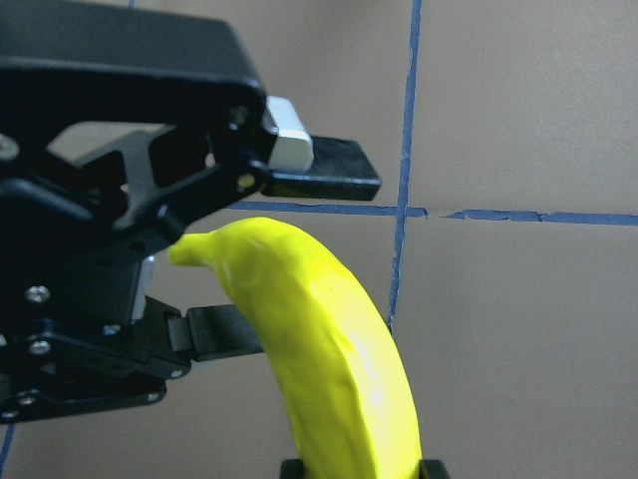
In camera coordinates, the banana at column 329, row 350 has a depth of 127 millimeters.
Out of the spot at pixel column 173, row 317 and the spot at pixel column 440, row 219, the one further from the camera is the spot at pixel column 440, row 219.
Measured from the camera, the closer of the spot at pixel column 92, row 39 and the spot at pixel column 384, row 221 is the spot at pixel column 92, row 39.
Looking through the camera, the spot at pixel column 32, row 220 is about 119 millimeters away.
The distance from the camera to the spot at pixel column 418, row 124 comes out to 484 millimeters.
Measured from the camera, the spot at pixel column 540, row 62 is 470 millimeters away.
